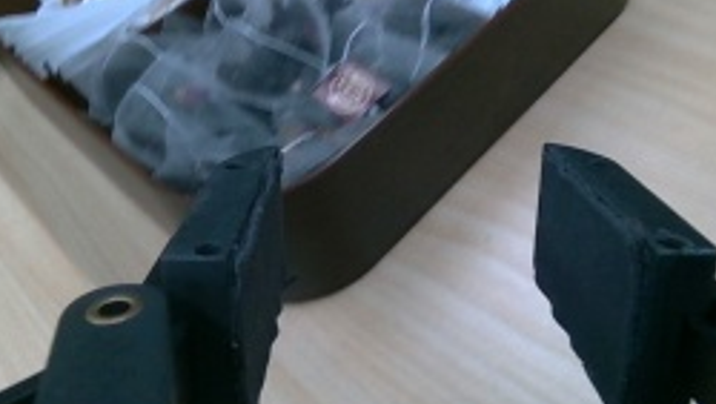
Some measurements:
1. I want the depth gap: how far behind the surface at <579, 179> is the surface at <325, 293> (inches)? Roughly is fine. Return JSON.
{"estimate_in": 5}
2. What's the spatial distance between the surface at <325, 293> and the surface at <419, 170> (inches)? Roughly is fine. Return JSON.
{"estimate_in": 2}
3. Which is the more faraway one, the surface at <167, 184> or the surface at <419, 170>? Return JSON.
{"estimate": "surface at <419, 170>"}
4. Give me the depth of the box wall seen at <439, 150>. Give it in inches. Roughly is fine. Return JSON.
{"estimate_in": 9}
